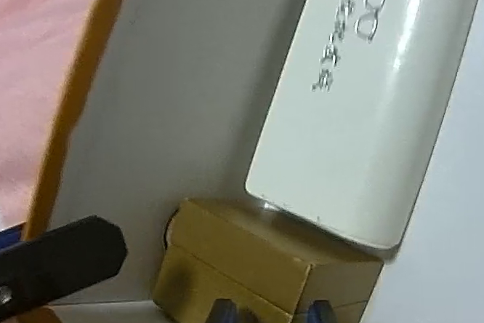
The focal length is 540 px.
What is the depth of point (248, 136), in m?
0.196
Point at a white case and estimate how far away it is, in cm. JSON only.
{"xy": [383, 35], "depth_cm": 17.9}
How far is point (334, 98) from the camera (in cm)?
18.7
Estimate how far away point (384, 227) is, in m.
0.181
